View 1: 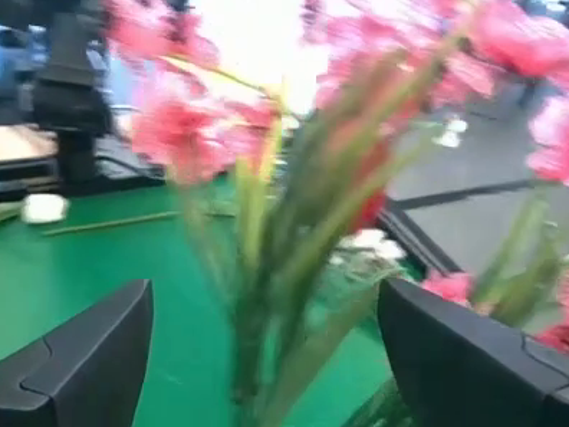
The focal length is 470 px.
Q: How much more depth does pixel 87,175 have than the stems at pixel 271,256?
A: 39.0cm
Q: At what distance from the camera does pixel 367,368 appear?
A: 48.3cm
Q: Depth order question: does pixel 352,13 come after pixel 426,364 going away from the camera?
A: yes
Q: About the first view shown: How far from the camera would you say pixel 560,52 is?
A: 12.9cm
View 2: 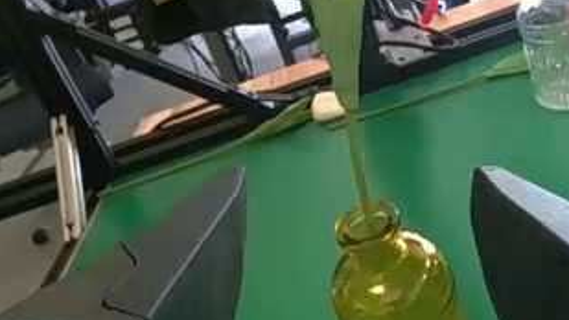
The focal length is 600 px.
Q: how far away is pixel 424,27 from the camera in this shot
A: 73.1cm
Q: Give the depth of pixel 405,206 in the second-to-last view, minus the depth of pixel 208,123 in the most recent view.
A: 145.9cm
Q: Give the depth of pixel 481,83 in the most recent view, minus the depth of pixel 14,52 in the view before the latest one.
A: -149.6cm
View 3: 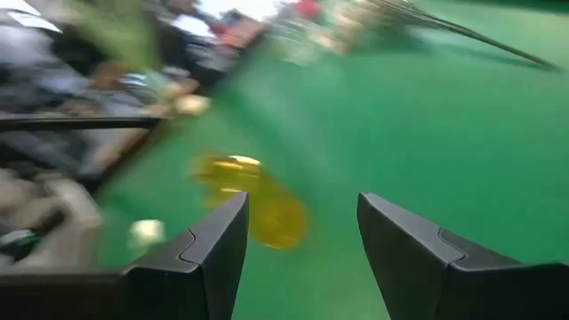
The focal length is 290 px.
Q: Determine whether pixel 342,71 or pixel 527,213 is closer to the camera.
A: pixel 527,213
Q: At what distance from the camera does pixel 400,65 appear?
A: 37.2cm
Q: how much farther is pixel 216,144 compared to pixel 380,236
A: 41.0cm
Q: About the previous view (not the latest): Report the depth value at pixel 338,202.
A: 54.2cm
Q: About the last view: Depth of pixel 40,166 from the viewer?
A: 58.2cm
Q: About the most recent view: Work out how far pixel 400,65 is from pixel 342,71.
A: 8.6cm
